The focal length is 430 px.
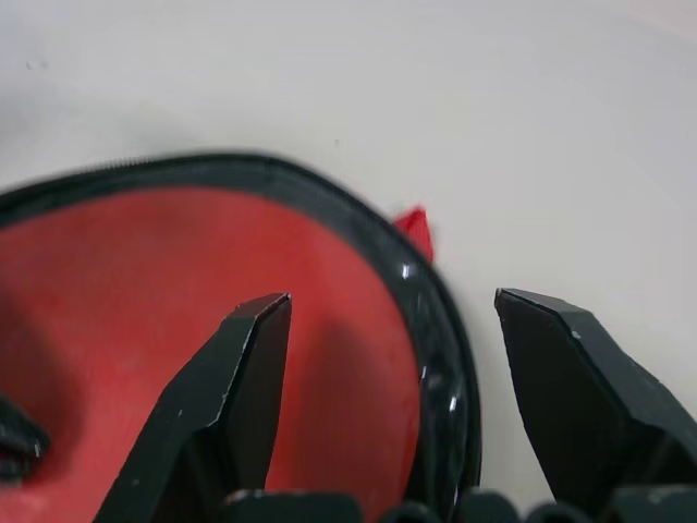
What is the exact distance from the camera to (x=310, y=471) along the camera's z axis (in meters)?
0.102

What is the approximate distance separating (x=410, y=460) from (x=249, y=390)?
2.35 inches

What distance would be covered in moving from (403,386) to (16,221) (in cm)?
13.8

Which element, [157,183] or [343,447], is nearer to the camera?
[343,447]

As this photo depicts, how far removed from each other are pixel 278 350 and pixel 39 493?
6.9 cm

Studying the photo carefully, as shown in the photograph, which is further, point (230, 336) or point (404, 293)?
point (404, 293)

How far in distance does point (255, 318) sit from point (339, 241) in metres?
0.072

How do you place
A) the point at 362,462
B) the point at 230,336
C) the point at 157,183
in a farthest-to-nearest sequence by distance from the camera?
the point at 157,183 > the point at 362,462 > the point at 230,336

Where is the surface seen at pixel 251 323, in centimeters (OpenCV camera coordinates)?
(-1.7, 1.1, 7.7)

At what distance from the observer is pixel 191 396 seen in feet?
0.207

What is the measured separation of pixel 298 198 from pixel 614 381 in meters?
0.118

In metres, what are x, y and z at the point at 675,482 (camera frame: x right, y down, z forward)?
(0.046, 0.030, 0.058)

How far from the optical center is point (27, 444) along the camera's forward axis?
101 mm

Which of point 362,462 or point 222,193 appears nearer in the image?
point 362,462

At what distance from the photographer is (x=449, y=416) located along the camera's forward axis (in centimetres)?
11.9

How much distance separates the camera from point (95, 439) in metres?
0.105

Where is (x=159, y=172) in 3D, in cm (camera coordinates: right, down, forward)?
(-6.9, -3.3, 15.8)

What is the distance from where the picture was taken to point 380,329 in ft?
0.425

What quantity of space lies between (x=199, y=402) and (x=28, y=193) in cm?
13.3

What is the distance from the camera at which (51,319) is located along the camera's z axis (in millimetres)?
122

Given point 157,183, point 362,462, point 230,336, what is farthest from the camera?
point 157,183

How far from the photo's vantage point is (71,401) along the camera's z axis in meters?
0.110

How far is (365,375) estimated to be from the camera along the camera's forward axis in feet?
0.393
